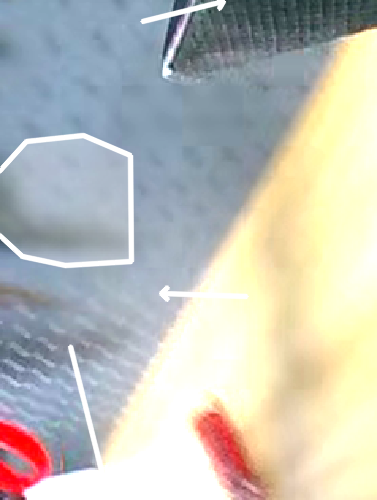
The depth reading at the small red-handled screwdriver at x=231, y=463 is 55.1 centimeters.
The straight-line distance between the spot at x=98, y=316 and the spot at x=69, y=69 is 22.9 centimeters.
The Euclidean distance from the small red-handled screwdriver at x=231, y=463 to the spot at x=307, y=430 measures 9.8 centimeters.
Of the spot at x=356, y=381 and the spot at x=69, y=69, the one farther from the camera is the spot at x=356, y=381.
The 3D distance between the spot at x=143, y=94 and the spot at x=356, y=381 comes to 19.6 centimeters.
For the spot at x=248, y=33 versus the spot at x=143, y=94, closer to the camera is the spot at x=248, y=33.
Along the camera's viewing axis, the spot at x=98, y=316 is 54.1 centimeters out.
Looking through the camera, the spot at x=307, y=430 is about 47.5 centimeters away.
